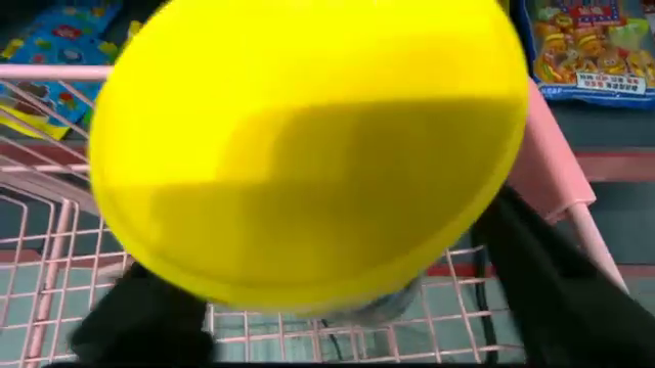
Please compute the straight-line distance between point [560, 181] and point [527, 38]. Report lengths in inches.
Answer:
The distance separating point [560, 181] and point [527, 38] is roughly 14.8 inches.
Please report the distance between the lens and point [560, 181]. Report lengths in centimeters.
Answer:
Relative to the camera, point [560, 181] sits at a depth of 13.4 centimeters.
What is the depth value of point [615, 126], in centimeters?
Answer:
Measured from the camera, point [615, 126] is 38.2 centimeters away.
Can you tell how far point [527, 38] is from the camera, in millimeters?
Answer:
The distance between the lens and point [527, 38] is 416 millimeters.
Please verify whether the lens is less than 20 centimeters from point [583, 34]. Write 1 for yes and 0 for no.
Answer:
0
